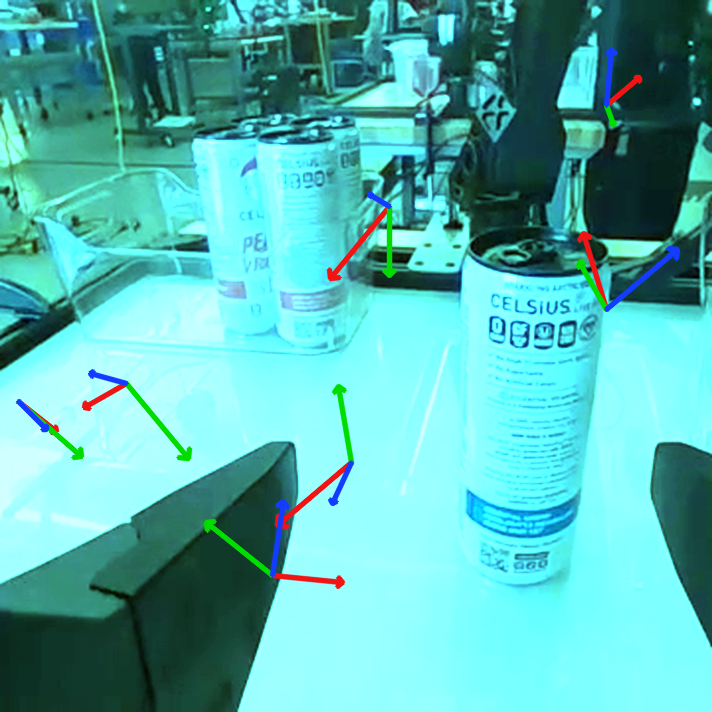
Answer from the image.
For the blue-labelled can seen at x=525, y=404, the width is 5.3 cm.
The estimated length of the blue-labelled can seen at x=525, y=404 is 16.1 cm.
